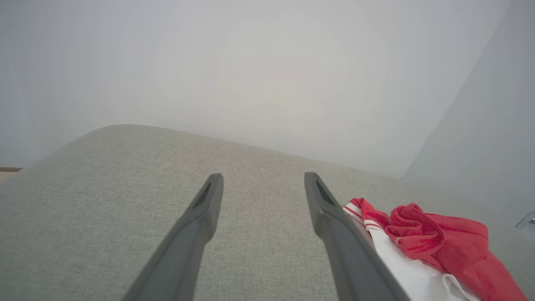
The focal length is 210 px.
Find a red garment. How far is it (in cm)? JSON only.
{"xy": [444, 241], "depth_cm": 23.7}
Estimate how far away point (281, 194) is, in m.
0.345
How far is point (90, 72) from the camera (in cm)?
60.0
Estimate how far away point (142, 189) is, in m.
0.291
